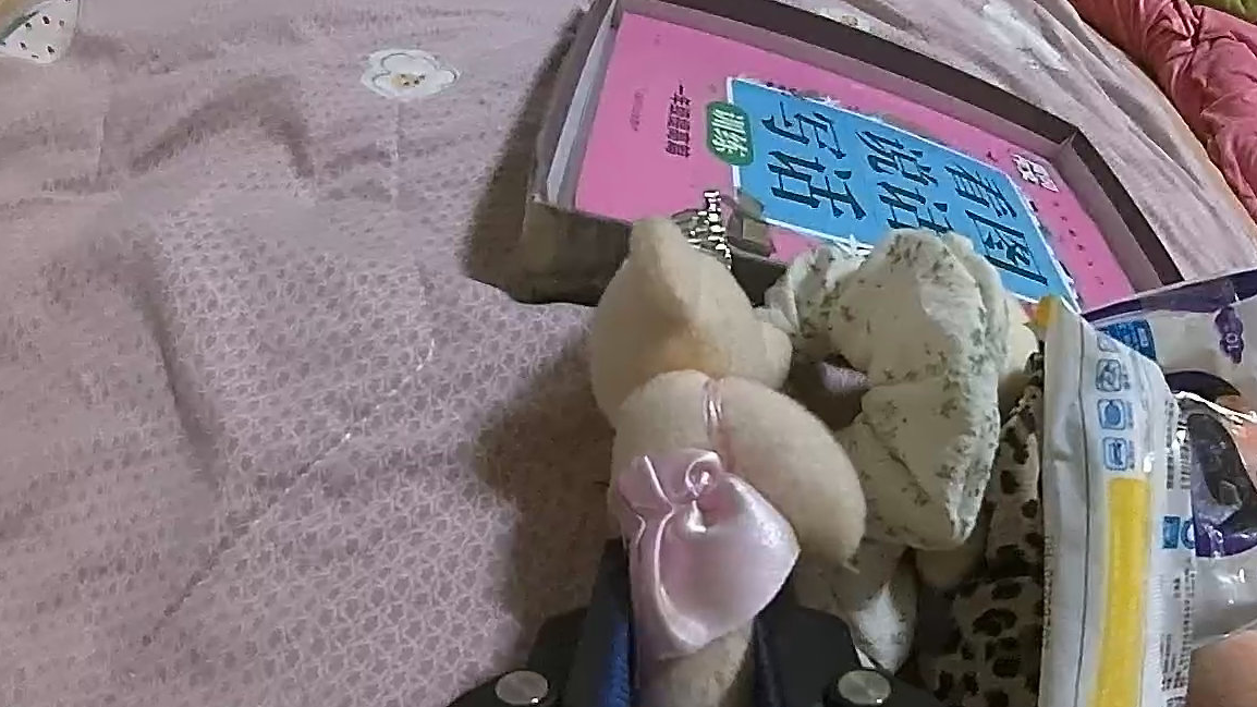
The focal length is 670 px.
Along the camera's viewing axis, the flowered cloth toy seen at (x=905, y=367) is 11.6 centimetres out.
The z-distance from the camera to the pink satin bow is 9.7 centimetres.
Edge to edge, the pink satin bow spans 2.5 centimetres.
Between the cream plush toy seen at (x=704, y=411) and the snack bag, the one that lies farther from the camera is the snack bag.
